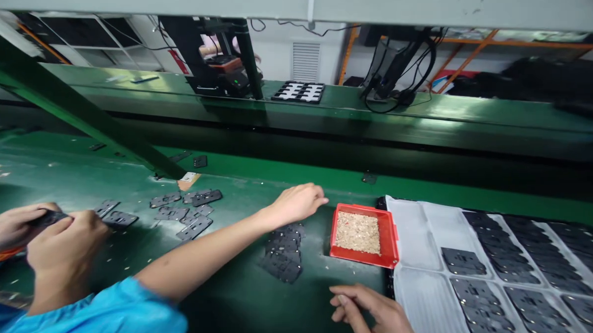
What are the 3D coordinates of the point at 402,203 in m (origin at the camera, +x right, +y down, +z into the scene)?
(0.281, 0.130, 0.392)

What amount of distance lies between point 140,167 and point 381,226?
0.761 metres

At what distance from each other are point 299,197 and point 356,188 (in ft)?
0.823

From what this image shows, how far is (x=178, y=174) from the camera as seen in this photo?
18.91 inches

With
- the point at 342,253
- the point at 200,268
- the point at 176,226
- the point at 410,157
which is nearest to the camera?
the point at 200,268

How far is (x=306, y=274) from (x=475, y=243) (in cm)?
39.3

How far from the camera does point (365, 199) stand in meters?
0.427

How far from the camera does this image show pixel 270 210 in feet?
0.877

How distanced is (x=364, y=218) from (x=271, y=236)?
234 mm

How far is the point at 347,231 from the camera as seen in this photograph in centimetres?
35.9

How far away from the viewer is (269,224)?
0.817 feet

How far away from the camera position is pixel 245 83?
2.873 feet

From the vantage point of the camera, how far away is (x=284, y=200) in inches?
11.06

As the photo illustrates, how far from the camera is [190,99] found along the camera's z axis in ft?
3.180

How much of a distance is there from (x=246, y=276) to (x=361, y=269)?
0.236m

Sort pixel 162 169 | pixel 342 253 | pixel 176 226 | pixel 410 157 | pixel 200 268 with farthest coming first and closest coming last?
pixel 410 157
pixel 162 169
pixel 176 226
pixel 342 253
pixel 200 268

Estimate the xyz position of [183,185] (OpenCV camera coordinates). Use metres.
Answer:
(-0.335, 0.074, 0.472)

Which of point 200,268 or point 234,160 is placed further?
point 234,160

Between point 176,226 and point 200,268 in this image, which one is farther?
point 176,226

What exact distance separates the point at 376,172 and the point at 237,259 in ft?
1.626

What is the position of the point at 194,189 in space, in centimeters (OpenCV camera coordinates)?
(-29.7, 8.9, 45.9)

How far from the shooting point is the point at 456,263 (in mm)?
304
